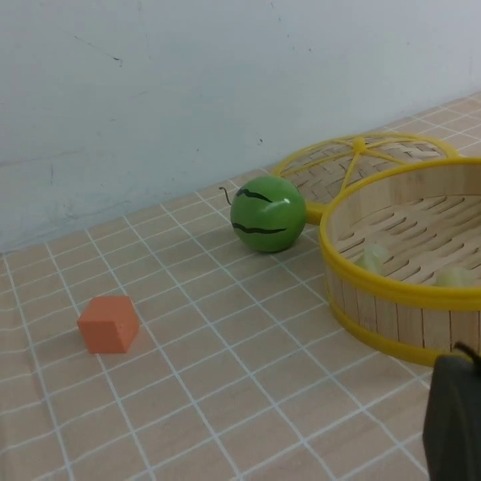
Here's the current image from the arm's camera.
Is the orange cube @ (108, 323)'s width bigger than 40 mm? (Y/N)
Y.
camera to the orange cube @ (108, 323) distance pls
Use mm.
496 mm.
